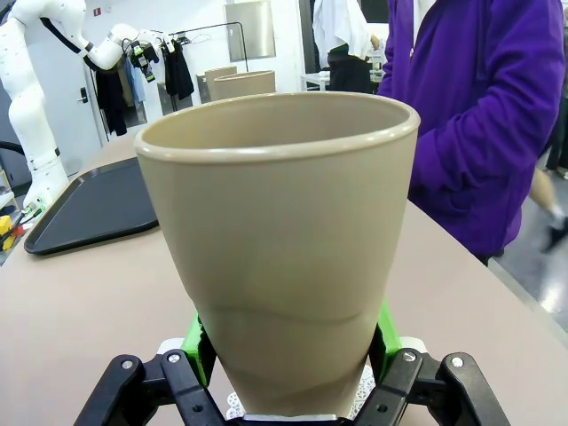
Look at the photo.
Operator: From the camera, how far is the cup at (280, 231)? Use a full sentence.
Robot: The estimated depth of the cup at (280, 231) from the camera is 6.5 cm.
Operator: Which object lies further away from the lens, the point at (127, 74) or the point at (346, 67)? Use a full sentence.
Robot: Of the point at (127, 74) and the point at (346, 67), the camera is farther from the point at (127, 74).
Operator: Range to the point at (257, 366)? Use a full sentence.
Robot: In this image, the depth of the point at (257, 366) is roughly 9.7 cm.
